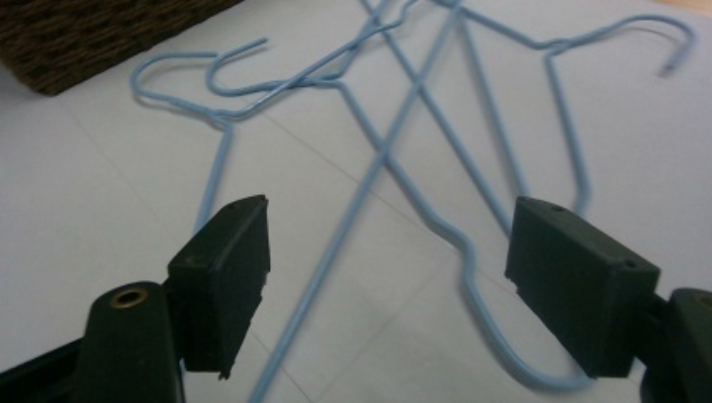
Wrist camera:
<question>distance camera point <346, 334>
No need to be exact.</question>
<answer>I'd say 16 cm.</answer>
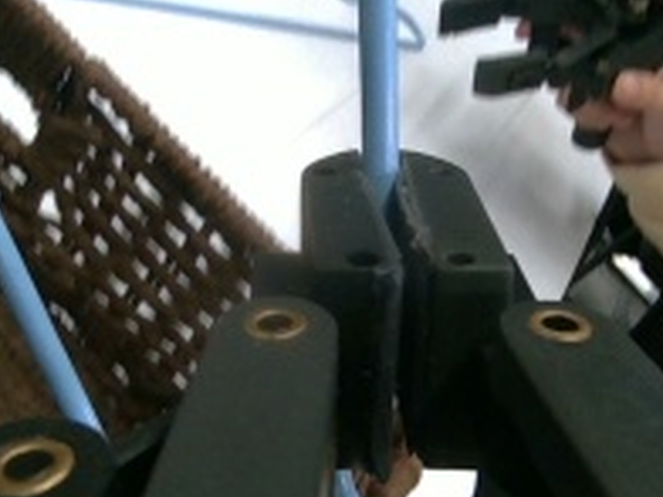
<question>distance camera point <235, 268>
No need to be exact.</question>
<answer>I'd say 23 cm.</answer>
